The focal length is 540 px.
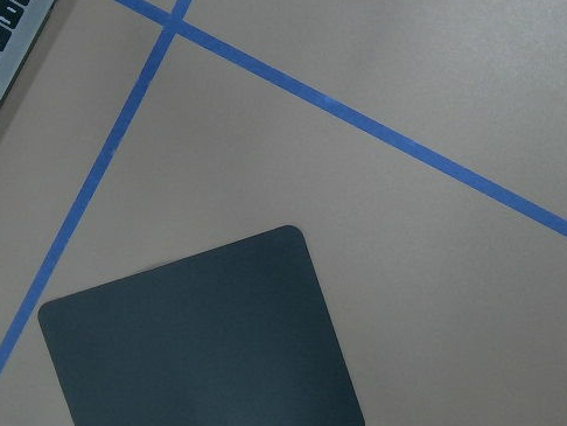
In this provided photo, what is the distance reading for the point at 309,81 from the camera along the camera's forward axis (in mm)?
385

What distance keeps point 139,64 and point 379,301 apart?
0.805ft

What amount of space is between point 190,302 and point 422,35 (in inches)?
10.01

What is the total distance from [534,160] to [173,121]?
0.26 meters

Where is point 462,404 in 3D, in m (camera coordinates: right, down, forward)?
(0.130, 0.139, 0.396)

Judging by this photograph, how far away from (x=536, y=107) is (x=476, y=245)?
0.344 feet

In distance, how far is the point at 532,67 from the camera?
381mm

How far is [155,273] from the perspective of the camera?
0.40m

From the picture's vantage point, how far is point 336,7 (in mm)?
382

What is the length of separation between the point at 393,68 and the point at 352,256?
0.449ft

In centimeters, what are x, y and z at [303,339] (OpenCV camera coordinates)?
(1.5, 9.2, 39.6)

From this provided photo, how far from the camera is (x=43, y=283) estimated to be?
0.40 metres

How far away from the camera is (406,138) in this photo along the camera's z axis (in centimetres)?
38.6

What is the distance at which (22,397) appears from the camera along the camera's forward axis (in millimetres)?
404

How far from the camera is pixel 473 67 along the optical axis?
1.253ft

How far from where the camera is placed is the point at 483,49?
0.38m

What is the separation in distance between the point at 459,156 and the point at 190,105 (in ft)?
0.64

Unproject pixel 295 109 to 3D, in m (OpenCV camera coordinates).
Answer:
(0.009, -0.075, 0.387)
